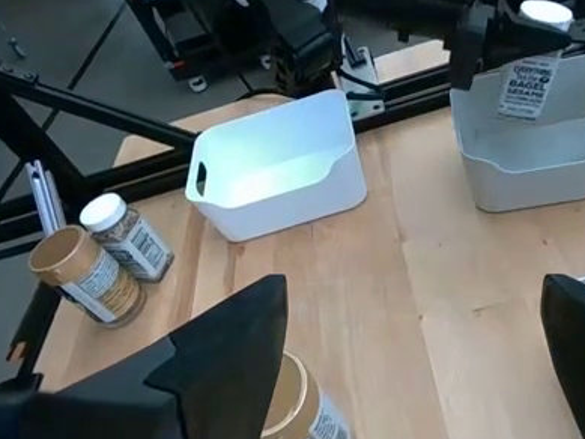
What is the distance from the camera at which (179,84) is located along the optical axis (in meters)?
3.012

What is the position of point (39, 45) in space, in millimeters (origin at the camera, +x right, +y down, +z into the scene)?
(-2153, -1508, 4529)

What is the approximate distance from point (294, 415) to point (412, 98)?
0.470 m

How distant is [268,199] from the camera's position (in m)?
0.535

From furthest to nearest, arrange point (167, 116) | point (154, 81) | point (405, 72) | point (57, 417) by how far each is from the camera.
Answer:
point (154, 81), point (167, 116), point (405, 72), point (57, 417)

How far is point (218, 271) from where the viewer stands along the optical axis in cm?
57.1

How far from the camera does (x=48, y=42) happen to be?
176.53 inches

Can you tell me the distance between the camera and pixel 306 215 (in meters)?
0.560

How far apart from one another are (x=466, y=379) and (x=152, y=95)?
2955 millimetres

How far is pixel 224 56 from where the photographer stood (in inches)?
111.63

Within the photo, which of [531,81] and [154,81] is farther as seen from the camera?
[154,81]

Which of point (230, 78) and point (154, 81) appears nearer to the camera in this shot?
point (230, 78)

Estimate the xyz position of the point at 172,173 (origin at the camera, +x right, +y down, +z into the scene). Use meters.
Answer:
(-0.167, -0.066, 0.724)

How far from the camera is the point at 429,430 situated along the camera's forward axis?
36.1 centimetres

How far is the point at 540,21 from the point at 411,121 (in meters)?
0.263

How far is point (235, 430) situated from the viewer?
79 mm

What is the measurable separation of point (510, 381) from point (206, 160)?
42.9 centimetres

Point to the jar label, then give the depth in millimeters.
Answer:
[530, 87], 419 millimeters
